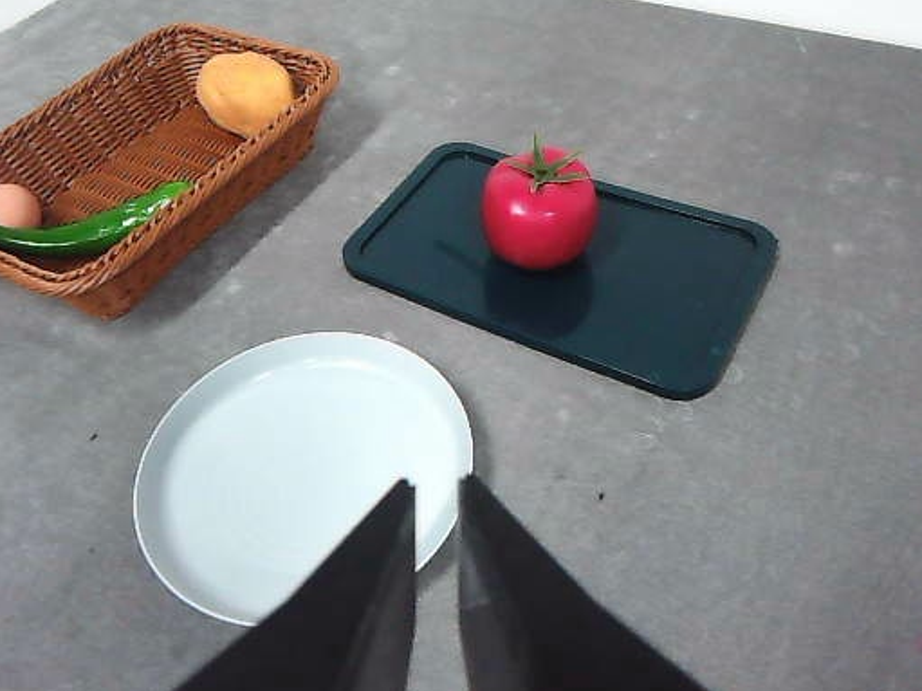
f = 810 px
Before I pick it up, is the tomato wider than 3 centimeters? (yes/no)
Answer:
Yes
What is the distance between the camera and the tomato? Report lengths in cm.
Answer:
That's 50.3 centimeters.
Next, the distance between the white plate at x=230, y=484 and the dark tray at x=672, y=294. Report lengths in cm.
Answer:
That's roughly 29.6 centimeters.
